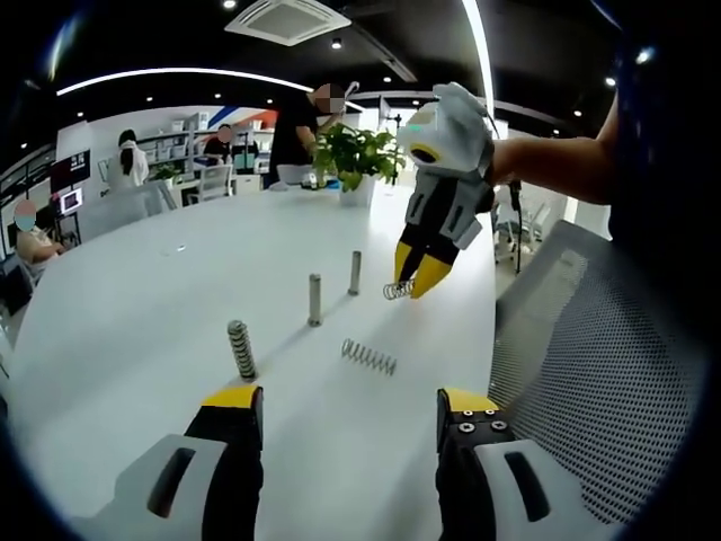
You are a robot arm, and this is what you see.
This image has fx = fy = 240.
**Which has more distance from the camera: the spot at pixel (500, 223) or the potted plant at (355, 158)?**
The spot at pixel (500, 223)

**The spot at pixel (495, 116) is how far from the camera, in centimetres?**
347.8 centimetres

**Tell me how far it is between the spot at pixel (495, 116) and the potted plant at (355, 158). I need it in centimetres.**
496.8 centimetres

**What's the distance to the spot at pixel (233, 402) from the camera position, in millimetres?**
83 millimetres

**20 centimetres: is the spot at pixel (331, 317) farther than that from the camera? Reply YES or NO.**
YES

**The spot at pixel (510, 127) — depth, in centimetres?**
344.3 centimetres

